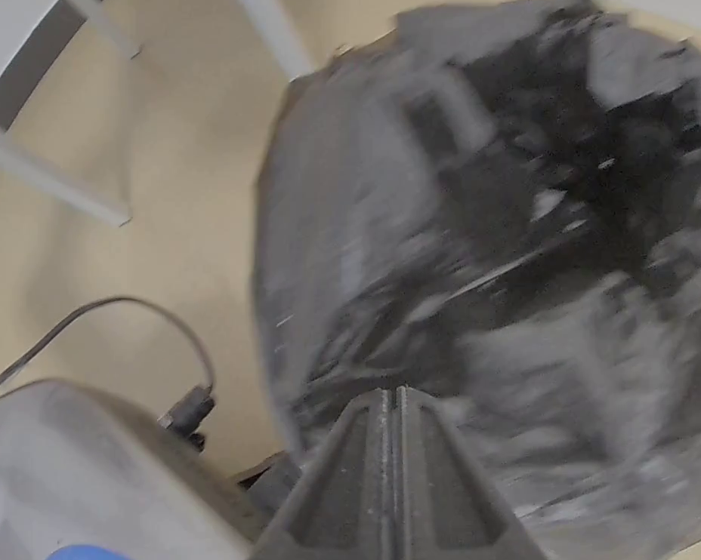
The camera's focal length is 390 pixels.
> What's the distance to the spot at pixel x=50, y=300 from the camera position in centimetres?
Approx. 55.4 cm
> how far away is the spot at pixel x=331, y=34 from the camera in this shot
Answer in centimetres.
Approx. 49.1 cm
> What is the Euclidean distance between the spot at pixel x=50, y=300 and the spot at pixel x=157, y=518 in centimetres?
Approx. 55.5 cm
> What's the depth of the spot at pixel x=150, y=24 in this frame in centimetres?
Approx. 63.9 cm
